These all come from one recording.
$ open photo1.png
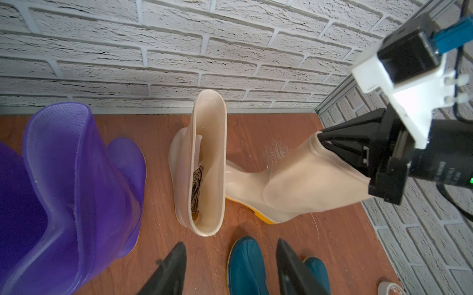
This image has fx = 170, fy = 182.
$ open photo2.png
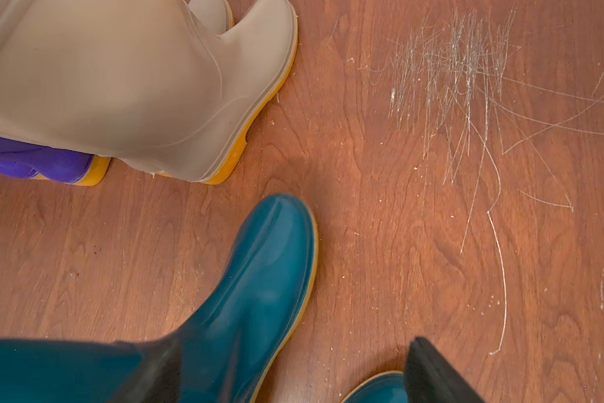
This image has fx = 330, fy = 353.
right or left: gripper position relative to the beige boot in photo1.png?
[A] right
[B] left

[B]

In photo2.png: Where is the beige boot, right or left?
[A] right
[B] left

[B]

